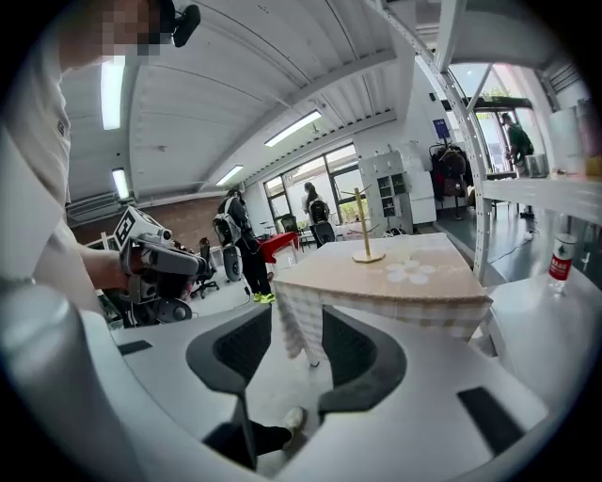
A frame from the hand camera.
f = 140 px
(1) Less than 8.1 m from the camera: is that where point (280, 158) is? (yes/no)
Solution: yes
(2) Let me know the depth of point (349, 178). I need it in metres.
Solution: approx. 3.56 m
(3) How far is point (327, 122) from where the picture was taken? I need it in metres.
Solution: approx. 2.58 m
